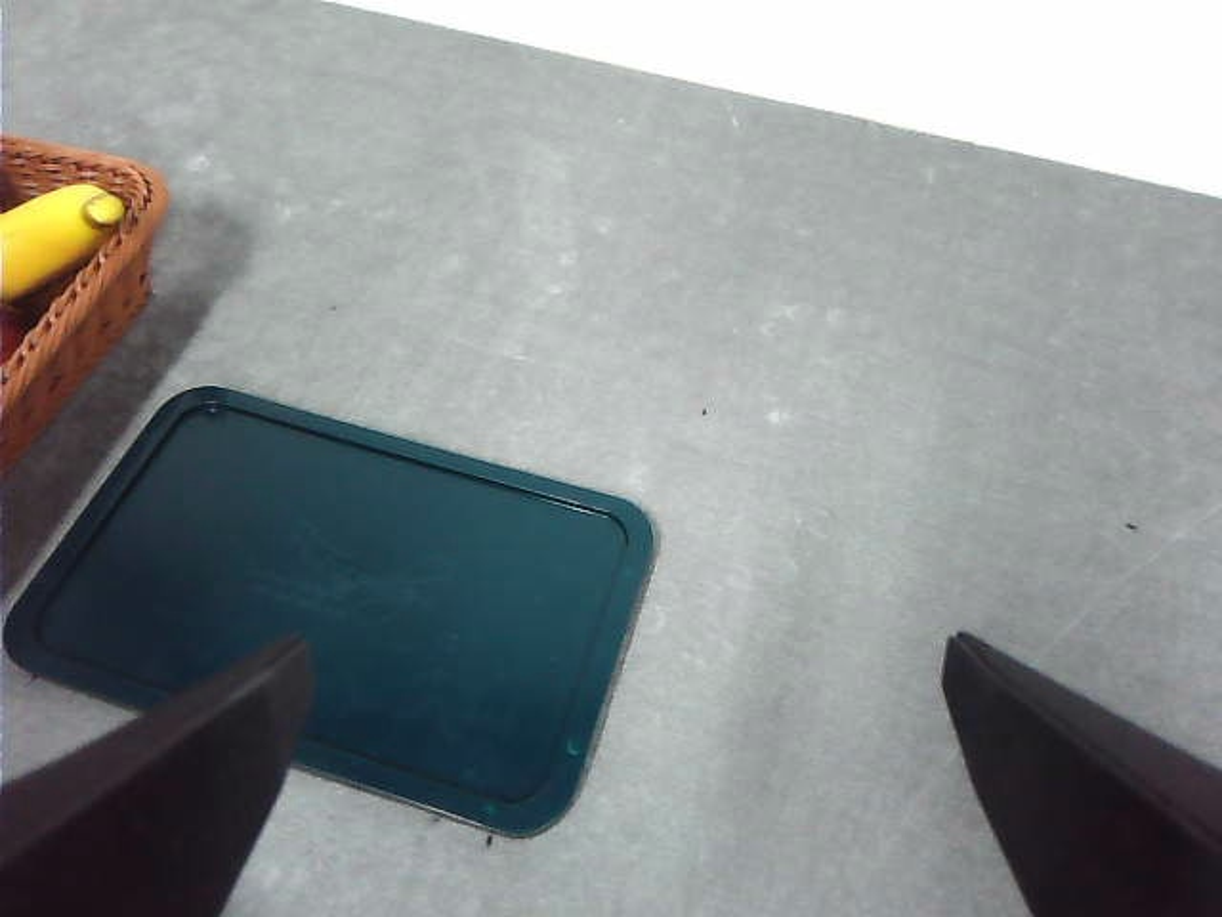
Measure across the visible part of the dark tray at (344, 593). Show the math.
Real size ≈ 27.0 cm
Edge pixels: (87, 507), (614, 684)
Size in the image = sqrt((614 - 87)^2 + (684 - 507)^2) = 556 px
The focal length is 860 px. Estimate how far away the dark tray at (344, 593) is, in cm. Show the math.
Depth = focal length * real size / size in the image = 860 * 27.0 / 556 = 41.8 cm
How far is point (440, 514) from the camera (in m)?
0.43
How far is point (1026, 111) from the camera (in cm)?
59.9
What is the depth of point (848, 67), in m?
0.61
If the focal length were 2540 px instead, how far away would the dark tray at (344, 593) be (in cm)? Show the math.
Depth = focal length * real size / size in the image = 2540 * 27.0 / 556 = 123.3 cm
